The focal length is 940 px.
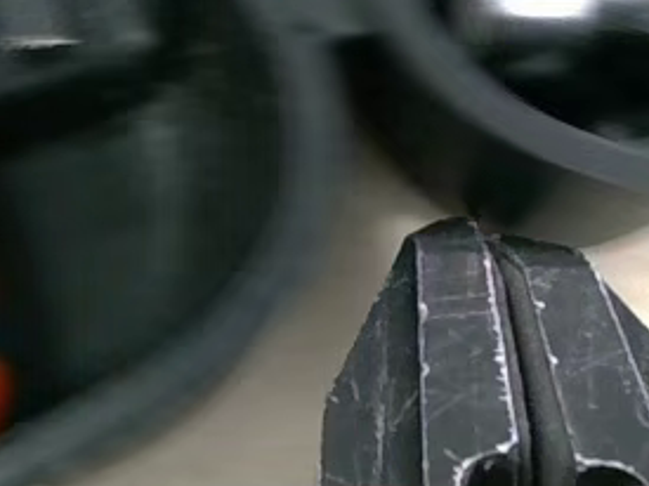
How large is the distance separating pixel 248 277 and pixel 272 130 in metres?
0.020

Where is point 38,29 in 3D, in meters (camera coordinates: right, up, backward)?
(-0.030, 0.023, -0.100)

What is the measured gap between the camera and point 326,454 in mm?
68

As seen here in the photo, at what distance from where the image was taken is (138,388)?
0.077 m

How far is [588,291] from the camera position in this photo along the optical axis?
0.080m

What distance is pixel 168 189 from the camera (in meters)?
0.106

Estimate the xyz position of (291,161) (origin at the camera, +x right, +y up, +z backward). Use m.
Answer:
(-0.003, 0.008, -0.092)

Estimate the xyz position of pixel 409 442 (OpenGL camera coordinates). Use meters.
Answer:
(0.006, -0.014, -0.066)

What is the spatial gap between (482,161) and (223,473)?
43mm

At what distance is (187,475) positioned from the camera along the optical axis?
0.102 metres

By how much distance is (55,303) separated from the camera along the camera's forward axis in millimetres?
103

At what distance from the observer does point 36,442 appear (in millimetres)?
76

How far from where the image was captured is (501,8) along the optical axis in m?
0.103

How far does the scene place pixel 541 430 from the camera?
6.6cm

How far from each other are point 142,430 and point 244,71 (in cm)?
4.2

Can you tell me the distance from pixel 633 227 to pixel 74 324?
70 mm

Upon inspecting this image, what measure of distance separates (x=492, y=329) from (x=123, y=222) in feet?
0.160
